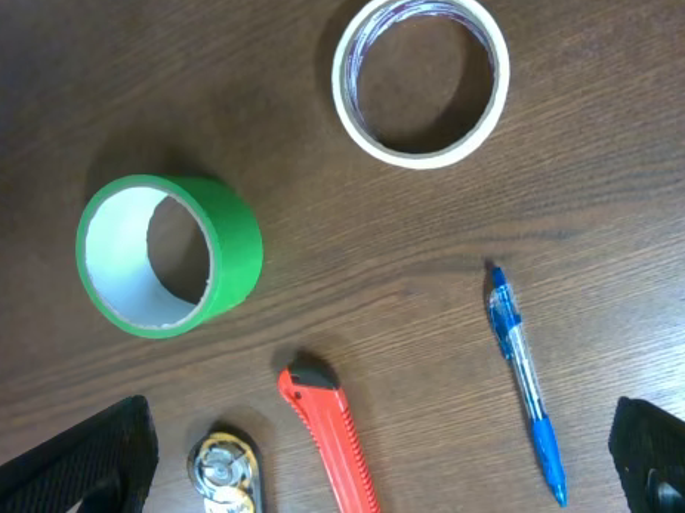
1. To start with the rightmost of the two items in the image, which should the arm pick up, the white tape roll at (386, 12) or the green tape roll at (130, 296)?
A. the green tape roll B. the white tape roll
B. the white tape roll
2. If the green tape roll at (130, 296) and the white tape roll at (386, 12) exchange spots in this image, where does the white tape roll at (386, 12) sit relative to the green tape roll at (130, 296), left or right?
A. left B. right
A. left
